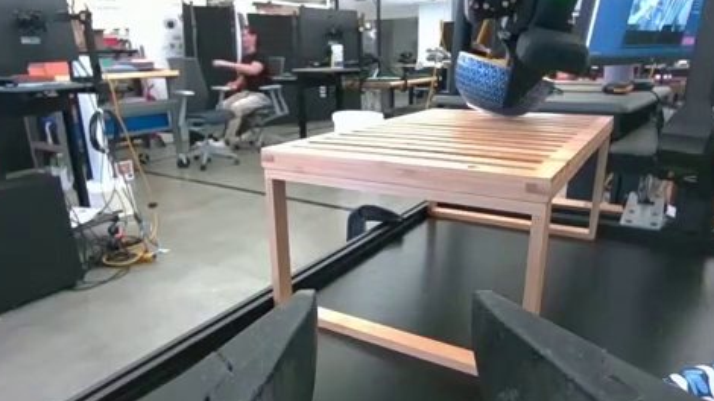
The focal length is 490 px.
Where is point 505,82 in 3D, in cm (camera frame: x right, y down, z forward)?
(16.5, -13.1, 55.8)

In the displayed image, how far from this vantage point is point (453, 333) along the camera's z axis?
17.98 inches

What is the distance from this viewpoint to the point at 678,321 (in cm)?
46.9

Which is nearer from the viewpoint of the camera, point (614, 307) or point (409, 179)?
point (409, 179)

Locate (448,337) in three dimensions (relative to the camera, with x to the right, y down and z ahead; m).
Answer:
(0.085, 0.128, 0.451)

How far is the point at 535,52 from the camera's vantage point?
456mm

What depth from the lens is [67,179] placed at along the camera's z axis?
3.383m

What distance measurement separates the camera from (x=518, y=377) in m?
0.082

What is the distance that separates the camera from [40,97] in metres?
2.758

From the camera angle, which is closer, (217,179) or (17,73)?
(17,73)

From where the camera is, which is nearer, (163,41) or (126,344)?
(126,344)

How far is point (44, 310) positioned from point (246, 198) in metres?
1.919

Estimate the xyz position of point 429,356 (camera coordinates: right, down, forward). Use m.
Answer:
(0.061, 0.133, 0.413)

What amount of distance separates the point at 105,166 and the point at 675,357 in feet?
11.880

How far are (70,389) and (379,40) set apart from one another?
13.962 feet

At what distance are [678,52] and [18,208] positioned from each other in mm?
2536

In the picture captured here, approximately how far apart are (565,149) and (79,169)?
3446mm

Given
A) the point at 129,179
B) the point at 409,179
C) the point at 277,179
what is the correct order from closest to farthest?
1. the point at 409,179
2. the point at 277,179
3. the point at 129,179

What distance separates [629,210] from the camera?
2.375 ft

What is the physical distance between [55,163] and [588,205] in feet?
12.340

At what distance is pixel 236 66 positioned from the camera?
4487mm

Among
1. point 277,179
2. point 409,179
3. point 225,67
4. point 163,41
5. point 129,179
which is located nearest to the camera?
point 409,179

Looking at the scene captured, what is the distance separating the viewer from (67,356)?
1912 mm
